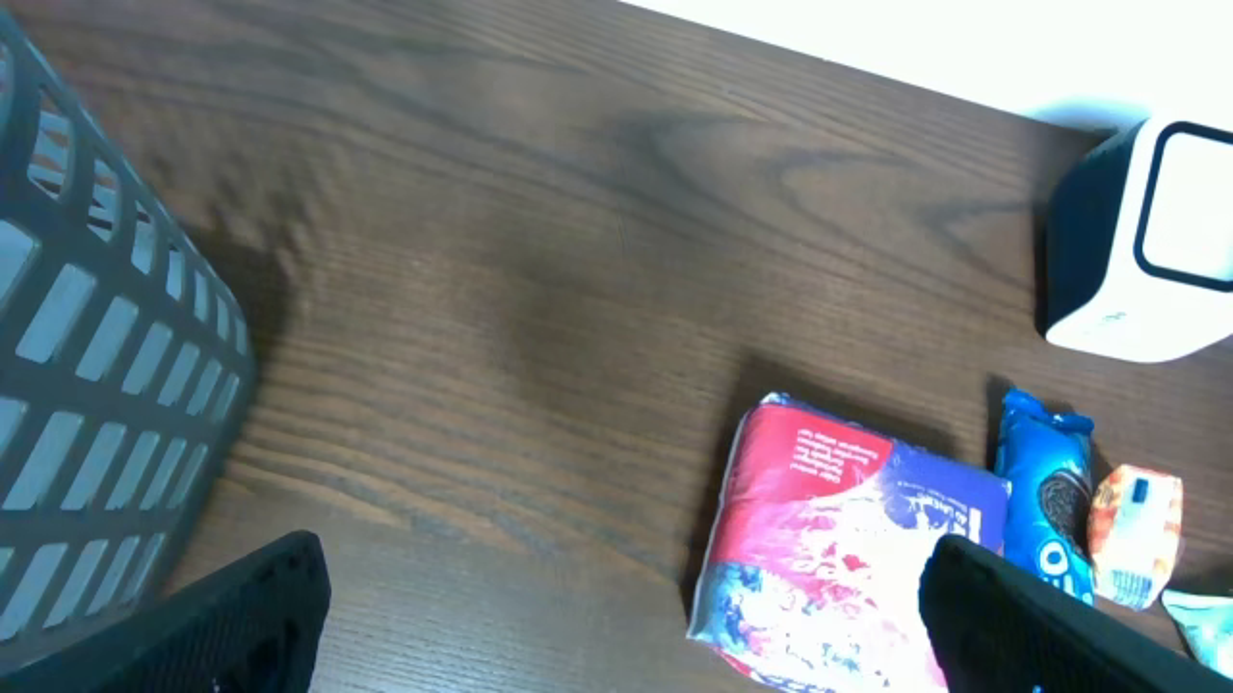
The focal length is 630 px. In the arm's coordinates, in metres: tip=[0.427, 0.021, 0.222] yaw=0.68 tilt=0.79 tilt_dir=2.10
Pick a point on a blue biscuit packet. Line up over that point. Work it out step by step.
Blue biscuit packet: pixel (1043, 439)
Spot straight below the gripper: (545, 557)
Gap right in the picture ≈ 0.263 m
Gap up in the picture ≈ 0.063 m
Picture right, in the arm's axes = (cos(yaw), sin(yaw)) = (cos(0.68), sin(0.68)) = (0.778, 0.629)
Picture up, in the arm's axes = (-sin(yaw), cos(yaw)) = (-0.629, 0.778)
Move = gap right * picture right + gap up * picture up = 0.263 * (0.778, 0.629) + 0.063 * (-0.629, 0.778) = (0.165, 0.214) m
New position = tip + move = (0.427, 0.021) + (0.165, 0.214) = (0.592, 0.235) m
Length of the move = sqrt(0.165^2 + 0.214^2) = 0.270 m
Lined up already (within 0.02 m)? 0.270 >= 0.02, so no
